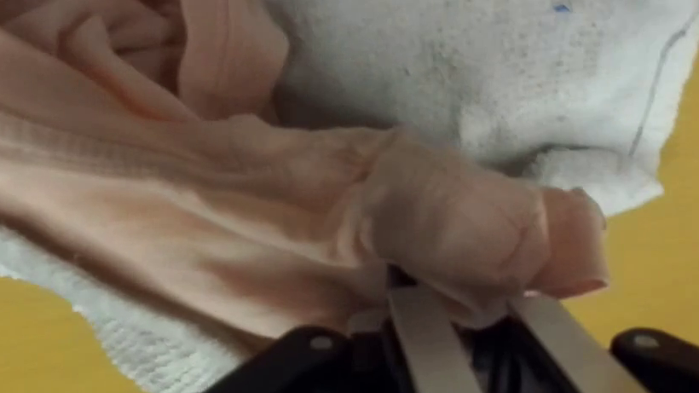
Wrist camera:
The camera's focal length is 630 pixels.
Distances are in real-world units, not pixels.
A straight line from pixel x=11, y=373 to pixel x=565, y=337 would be 0.327 m long.
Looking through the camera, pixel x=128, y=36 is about 0.183 m away.
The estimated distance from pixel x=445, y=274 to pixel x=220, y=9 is 0.104 m.
